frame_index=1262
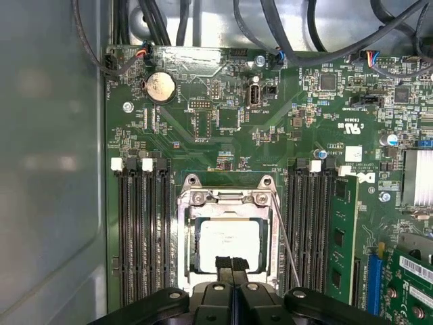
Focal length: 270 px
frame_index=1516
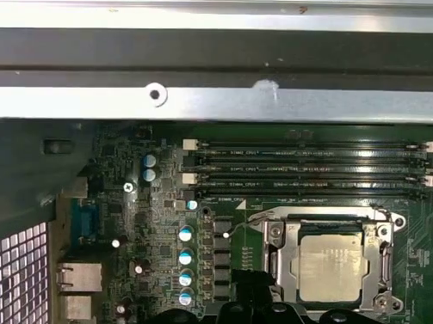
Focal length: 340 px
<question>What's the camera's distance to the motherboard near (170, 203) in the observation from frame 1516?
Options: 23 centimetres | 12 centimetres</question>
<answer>23 centimetres</answer>
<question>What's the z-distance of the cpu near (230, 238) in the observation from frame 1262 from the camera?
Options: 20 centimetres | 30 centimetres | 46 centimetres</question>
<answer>20 centimetres</answer>
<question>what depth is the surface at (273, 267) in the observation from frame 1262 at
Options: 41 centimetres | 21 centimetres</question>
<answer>21 centimetres</answer>
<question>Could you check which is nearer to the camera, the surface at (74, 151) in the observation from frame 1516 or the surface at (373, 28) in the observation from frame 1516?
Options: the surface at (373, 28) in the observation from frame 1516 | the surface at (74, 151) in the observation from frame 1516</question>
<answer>the surface at (74, 151) in the observation from frame 1516</answer>
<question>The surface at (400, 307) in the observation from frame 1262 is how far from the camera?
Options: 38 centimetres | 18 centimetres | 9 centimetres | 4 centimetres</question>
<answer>18 centimetres</answer>
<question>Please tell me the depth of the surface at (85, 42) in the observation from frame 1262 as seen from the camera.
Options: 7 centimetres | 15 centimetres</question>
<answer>15 centimetres</answer>
